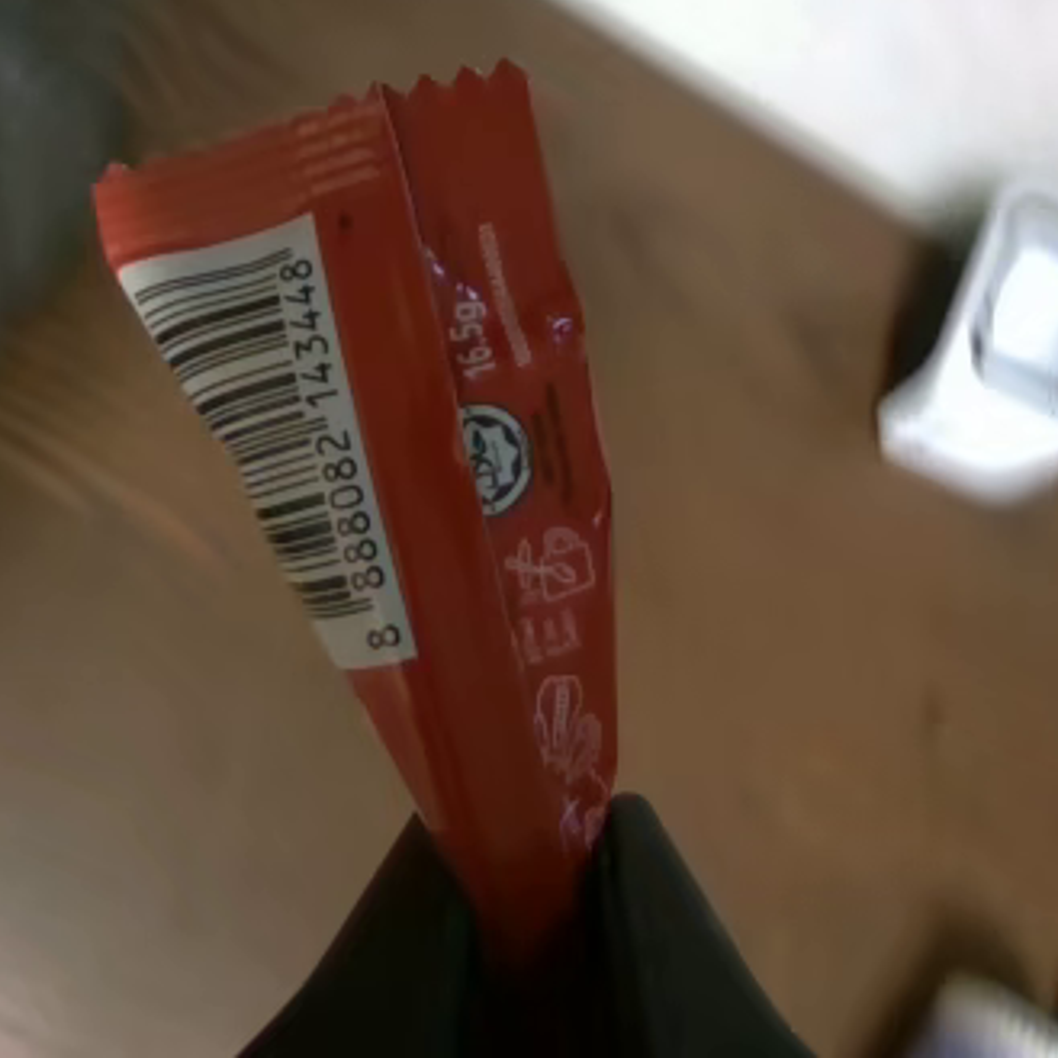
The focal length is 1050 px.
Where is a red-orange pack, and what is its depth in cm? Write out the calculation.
Location: (336, 255)
Endpoints: (304, 118), (503, 950)
Size in the image = √((503 - 304)² + (950 - 118)²) = 855 px
Real size ≈ 6.4 cm
Distance from the camera = focal length · real size / size in the image = 1050 · 6.4 / 855 = 7.9 cm
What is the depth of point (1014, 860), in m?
0.52
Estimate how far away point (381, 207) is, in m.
0.07
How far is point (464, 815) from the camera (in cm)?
7.9
